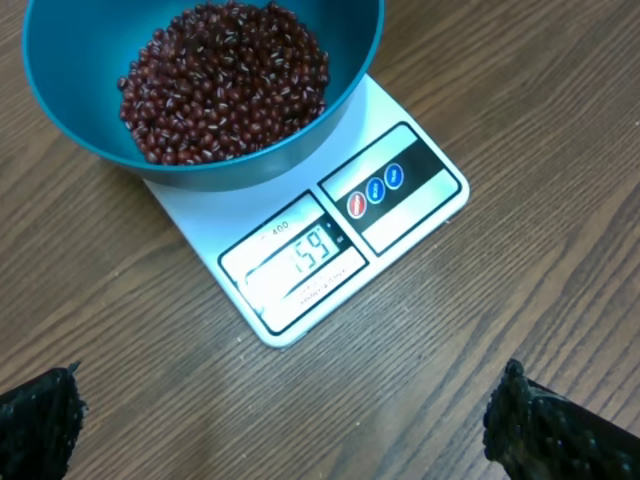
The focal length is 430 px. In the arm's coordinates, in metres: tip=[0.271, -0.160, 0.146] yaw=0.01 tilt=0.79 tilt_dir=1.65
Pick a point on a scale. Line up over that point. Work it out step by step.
Scale: at (295, 238)
Spot straight below the gripper: (308, 392)
Offset right in the picture ~ -0.007 m
Offset up in the picture ~ 0.083 m
Picture right, in the arm's axes = (cos(yaw), sin(yaw)) = (cos(0.01), sin(0.01)) = (1.000, 0.010)
Picture up, in the arm's axes = (-sin(yaw), cos(yaw)) = (-0.010, 1.000)
Move = offset right * picture right + offset up * picture up = -0.007 * (1.000, 0.010) + 0.083 * (-0.010, 1.000) = (-0.008, 0.083) m
New position = tip + move = (0.271, -0.160) + (-0.008, 0.083) = (0.263, -0.077) m
Distance to move = sqrt((-0.008)**2 + 0.083**2) = 0.083 m
Lined up to begin with (within 0.02 m)? 0.083 >= 0.02, so no
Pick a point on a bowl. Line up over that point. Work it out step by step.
Bowl: at (87, 35)
Spot straight below the gripper: (308, 392)
Offset right in the picture ~ -0.118 m
Offset up in the picture ~ 0.181 m
Picture right, in the arm's axes = (cos(yaw), sin(yaw)) = (cos(0.01), sin(0.01)) = (1.000, 0.010)
Picture up, in the arm's axes = (-sin(yaw), cos(yaw)) = (-0.010, 1.000)
Move = offset right * picture right + offset up * picture up = -0.118 * (1.000, 0.010) + 0.181 * (-0.010, 1.000) = (-0.120, 0.180) m
New position = tip + move = (0.271, -0.160) + (-0.120, 0.180) = (0.151, 0.020) m
Distance to move = sqrt((-0.120)**2 + 0.180**2) = 0.216 m
Lined up to begin with (within 0.02 m)? 0.216 >= 0.02, so no
